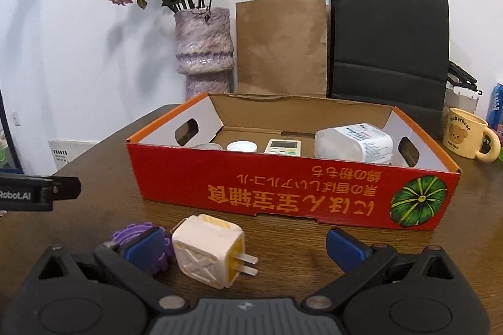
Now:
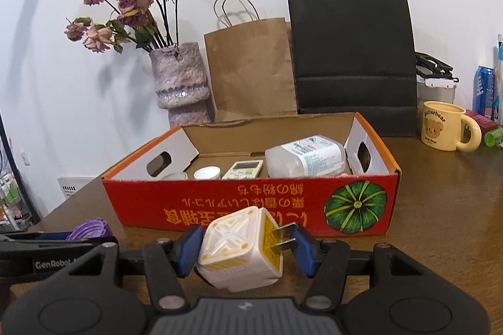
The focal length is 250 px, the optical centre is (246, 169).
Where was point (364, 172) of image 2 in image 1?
[410, 167]
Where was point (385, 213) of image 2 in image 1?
[441, 210]
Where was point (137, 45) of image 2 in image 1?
[163, 3]
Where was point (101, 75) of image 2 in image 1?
[111, 34]
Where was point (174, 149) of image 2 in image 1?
[200, 117]
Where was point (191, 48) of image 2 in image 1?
[223, 14]
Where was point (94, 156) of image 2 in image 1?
[91, 120]
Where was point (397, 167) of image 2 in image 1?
[458, 167]
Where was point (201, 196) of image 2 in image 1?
[263, 174]
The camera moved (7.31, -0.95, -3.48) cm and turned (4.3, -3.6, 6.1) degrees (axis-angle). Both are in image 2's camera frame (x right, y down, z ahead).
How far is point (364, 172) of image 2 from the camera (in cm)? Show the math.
Match in image 1: (410, 167)
Lens distortion: too large to triangulate
Depth ≈ 28.4 cm
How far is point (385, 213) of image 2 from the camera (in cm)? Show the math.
Match in image 1: (441, 210)
Lens distortion: too large to triangulate
Depth ≈ 20.6 cm
